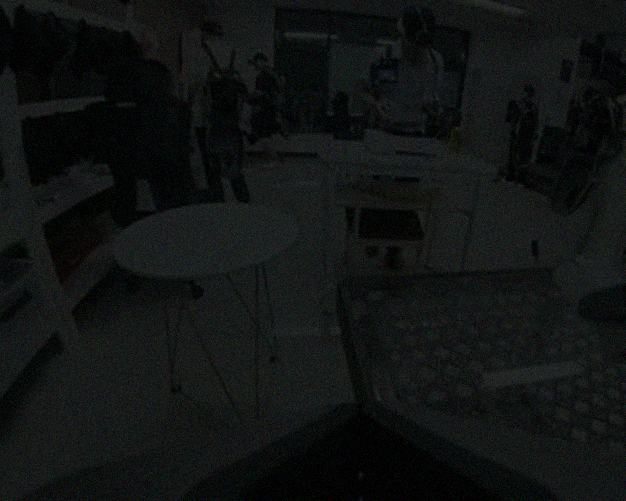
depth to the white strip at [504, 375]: 1.5 feet
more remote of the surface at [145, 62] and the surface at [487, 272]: the surface at [145, 62]
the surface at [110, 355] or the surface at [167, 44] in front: the surface at [110, 355]
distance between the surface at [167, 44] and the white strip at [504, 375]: 14.6 feet
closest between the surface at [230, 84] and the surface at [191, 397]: the surface at [191, 397]
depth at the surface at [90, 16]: 4.1 feet
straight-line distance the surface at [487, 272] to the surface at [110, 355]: 4.9 feet
